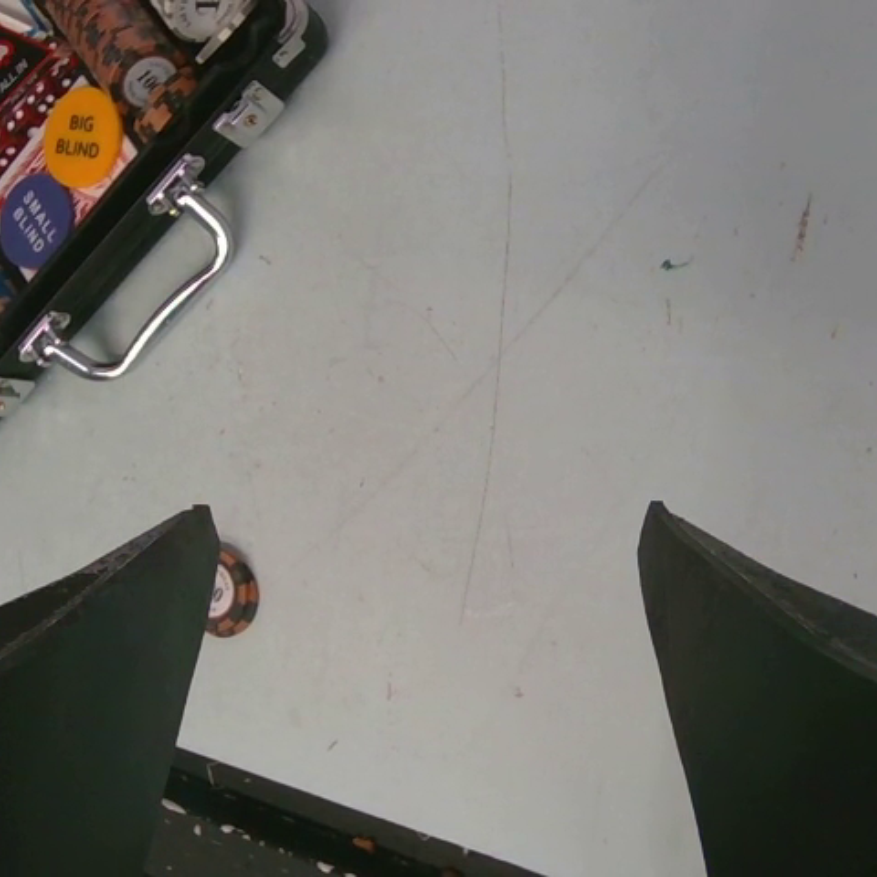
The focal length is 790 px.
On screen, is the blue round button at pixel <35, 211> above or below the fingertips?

Above

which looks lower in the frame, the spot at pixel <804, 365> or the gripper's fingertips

The gripper's fingertips

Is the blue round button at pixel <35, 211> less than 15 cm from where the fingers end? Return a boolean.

False

